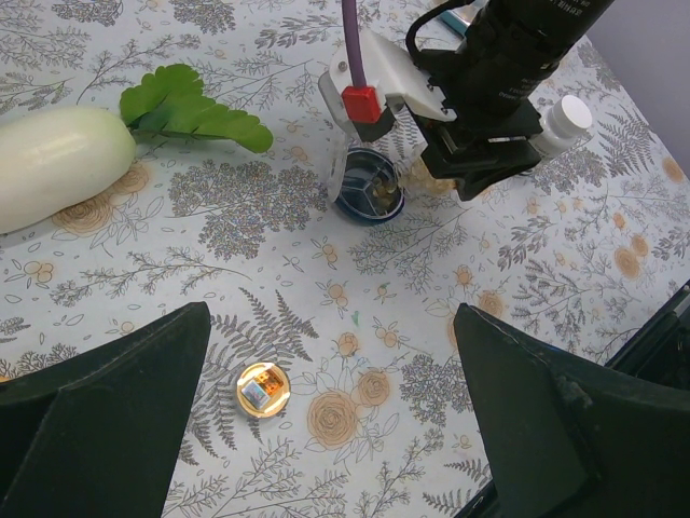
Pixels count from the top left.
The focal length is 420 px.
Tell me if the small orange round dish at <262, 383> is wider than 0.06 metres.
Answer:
no
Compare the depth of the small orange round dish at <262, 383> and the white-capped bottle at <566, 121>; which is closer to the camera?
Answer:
the small orange round dish
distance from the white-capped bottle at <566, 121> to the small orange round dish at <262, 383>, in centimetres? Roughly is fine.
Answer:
36 centimetres
